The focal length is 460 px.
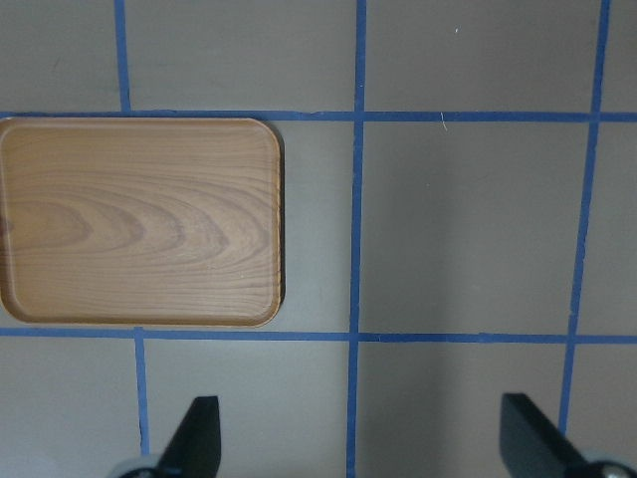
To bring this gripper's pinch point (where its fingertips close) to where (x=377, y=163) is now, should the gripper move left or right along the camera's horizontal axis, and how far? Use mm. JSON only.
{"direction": "right", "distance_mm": 46}

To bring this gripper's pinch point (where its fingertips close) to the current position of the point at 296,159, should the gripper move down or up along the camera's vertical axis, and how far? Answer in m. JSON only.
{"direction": "up", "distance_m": 0.141}

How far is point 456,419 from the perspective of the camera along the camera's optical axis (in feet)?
1.735

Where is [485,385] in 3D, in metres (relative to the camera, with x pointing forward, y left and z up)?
(0.521, -0.184, -0.167)

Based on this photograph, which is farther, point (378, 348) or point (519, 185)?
point (378, 348)

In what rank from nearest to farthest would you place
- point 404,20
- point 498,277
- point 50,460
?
1. point 404,20
2. point 498,277
3. point 50,460

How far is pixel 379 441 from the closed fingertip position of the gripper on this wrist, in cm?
41.8

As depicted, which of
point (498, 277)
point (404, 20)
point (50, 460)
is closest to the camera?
point (404, 20)

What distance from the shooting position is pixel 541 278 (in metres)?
0.500

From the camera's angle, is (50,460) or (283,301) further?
(50,460)

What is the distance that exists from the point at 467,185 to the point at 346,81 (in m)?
0.166

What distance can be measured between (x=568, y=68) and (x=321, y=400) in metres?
0.441

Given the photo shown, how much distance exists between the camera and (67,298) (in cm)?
51.2

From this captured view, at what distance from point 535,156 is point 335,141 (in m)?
0.209

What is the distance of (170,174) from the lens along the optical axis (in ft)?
1.599

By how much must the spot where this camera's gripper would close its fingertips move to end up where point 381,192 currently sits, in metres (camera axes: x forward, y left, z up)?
(0.328, -0.050, 0.107)

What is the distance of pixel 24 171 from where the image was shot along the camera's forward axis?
0.489m

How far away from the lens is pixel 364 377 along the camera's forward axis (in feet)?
1.713

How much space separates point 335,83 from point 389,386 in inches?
13.29

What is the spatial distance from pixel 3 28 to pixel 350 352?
49.9 cm

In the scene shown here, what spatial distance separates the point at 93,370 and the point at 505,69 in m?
0.556

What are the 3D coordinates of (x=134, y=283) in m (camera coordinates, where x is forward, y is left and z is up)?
(0.508, 0.207, -0.050)

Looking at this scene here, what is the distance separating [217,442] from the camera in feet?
0.475

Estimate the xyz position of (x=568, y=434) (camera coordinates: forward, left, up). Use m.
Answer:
(0.529, -0.284, -0.227)

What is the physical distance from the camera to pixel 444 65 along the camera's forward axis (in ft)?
1.530

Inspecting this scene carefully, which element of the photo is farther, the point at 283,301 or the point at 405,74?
the point at 283,301

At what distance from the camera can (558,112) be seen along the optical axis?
472 mm
